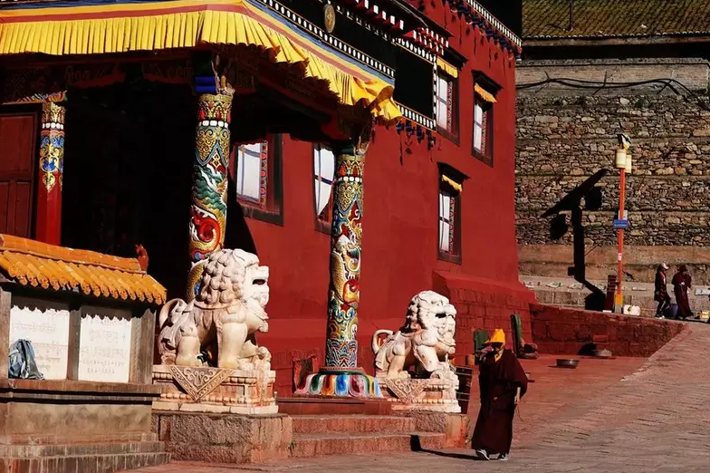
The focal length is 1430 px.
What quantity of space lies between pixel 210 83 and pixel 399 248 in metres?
9.09

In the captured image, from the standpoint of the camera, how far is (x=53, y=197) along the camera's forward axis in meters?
12.1

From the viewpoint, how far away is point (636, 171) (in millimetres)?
34614

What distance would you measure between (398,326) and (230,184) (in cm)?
493

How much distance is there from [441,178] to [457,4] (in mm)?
2714

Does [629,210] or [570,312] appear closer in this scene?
[570,312]

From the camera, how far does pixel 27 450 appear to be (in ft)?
28.9

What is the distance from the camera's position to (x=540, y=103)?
34983mm

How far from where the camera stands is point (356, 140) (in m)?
14.2

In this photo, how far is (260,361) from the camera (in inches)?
423

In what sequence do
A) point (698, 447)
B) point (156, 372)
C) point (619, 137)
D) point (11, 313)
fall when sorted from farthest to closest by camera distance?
point (619, 137)
point (698, 447)
point (156, 372)
point (11, 313)

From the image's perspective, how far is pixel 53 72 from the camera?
12.1 meters

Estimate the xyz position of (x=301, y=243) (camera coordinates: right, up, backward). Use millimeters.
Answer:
(-644, -81, -17048)

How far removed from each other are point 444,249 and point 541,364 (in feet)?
8.21

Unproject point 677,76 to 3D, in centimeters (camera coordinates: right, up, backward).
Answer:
(788, 390, -3476)

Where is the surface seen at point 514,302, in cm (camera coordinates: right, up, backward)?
(277, -114, -2474)

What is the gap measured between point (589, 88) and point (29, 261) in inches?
1076

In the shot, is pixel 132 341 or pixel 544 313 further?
pixel 544 313

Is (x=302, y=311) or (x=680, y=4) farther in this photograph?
(x=680, y=4)

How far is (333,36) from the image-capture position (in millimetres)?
13265

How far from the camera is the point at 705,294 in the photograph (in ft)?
103

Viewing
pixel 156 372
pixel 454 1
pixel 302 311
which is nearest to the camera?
pixel 156 372

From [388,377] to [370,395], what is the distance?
29cm
